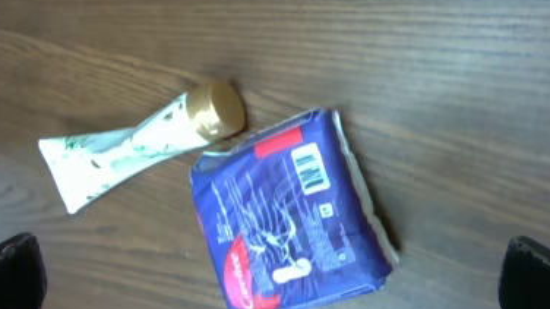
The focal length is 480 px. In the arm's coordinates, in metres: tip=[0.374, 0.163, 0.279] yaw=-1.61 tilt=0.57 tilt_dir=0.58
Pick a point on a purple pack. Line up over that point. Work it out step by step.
Purple pack: at (300, 252)
Where the gripper would land: (400, 142)
Gap right in the image ≈ -0.061 m
Gap up in the image ≈ -0.074 m
Image right, in the arm's axes = (cos(yaw), sin(yaw)) = (cos(-1.61), sin(-1.61)) = (-0.039, -0.999)
Image up, in the arm's axes = (-sin(yaw), cos(yaw)) = (0.999, -0.039)
Move = gap right * image right + gap up * image up = -0.061 * (-0.039, -0.999) + (-0.074) * (0.999, -0.039) = (-0.072, 0.064) m
Target = tip + move = (0.374, 0.163) + (-0.072, 0.064) = (0.302, 0.227) m
Distance to move = sqrt((-0.072)^2 + 0.064^2) = 0.096 m
Lined up before moving (within 0.02 m)? 0.096 >= 0.02, so no
